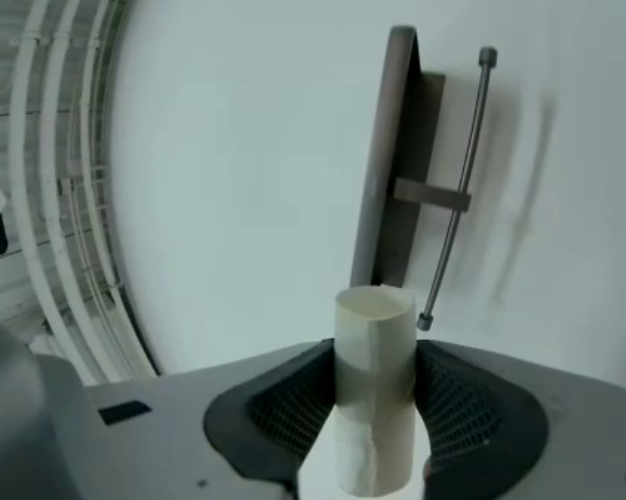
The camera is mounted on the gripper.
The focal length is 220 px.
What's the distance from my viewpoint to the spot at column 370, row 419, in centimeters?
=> Close to 9.5cm.
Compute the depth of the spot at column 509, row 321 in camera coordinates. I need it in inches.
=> 8.6in or so.
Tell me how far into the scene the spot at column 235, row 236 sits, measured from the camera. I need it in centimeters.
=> I'd estimate 46.6cm.
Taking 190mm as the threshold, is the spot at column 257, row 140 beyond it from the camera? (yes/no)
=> Yes
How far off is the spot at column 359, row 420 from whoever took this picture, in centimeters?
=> Depth: 9.9cm.
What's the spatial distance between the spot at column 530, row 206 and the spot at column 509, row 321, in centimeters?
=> The distance is about 15.6cm.
